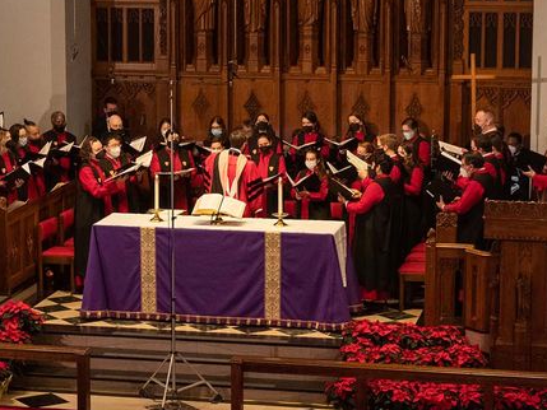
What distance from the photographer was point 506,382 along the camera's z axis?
12.5m

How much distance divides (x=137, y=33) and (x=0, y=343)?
821 cm

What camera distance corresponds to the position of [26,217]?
1677 centimetres

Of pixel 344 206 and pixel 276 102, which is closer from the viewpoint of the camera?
pixel 344 206

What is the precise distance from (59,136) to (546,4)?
18.8 feet

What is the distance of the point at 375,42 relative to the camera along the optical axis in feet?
66.6

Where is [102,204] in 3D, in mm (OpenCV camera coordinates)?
(-1681, -6, 16237)

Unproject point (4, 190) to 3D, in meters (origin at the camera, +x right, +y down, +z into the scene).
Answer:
(-2.72, -0.15, 16.70)

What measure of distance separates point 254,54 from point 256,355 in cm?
724

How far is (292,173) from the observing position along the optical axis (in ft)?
55.3

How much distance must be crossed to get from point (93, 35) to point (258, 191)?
209 inches

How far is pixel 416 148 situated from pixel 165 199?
2663mm

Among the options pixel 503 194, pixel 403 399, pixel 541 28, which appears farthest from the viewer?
pixel 541 28

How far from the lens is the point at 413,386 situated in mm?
13043

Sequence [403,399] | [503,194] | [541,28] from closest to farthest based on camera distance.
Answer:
[403,399] → [503,194] → [541,28]

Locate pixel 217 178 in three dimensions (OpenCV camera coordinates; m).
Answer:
(-0.57, -0.26, 16.66)

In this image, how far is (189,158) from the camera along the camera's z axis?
17457 millimetres

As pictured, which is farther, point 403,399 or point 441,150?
point 441,150

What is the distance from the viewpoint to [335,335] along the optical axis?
14761 millimetres

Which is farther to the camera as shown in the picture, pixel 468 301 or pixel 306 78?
pixel 306 78

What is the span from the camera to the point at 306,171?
55.0 feet

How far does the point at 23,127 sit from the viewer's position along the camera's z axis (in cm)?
1838

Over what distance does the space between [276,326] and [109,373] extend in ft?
5.05
